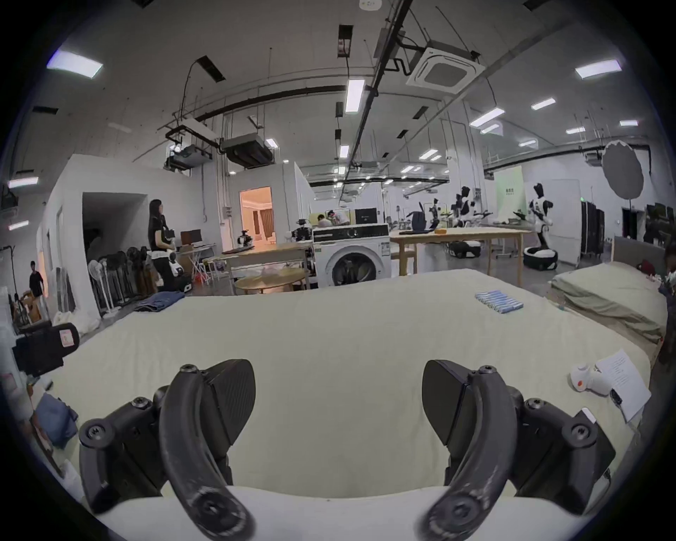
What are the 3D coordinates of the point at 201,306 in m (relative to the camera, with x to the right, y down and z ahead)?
(-0.688, 0.181, 0.853)

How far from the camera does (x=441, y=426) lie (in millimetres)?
72

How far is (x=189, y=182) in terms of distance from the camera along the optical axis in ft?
15.356

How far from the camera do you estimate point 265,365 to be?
0.443 meters

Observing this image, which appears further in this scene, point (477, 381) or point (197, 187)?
point (197, 187)

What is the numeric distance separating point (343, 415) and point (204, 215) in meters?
6.786

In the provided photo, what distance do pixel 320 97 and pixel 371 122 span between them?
111.84 inches

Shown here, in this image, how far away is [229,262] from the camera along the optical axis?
1604 millimetres

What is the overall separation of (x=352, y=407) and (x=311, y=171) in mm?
9230

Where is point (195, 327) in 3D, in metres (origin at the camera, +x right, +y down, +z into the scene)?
(-0.555, 0.220, 0.632)

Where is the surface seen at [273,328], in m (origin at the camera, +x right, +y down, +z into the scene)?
(-0.217, 0.193, 0.633)

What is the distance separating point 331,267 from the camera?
1.538 metres

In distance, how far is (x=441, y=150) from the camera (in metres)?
6.404

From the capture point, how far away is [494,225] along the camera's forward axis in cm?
367.1

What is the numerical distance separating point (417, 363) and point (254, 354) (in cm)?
41.6

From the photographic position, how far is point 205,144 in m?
4.411

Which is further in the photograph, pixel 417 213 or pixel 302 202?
pixel 302 202

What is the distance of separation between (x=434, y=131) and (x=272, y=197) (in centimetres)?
654.8

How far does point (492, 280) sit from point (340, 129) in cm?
904.9

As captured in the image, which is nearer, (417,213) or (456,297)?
(456,297)

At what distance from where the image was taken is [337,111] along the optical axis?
5939 mm

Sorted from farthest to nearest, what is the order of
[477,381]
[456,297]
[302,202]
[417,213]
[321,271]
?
[302,202] > [417,213] > [321,271] > [456,297] > [477,381]

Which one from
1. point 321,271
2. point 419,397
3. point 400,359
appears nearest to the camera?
point 419,397
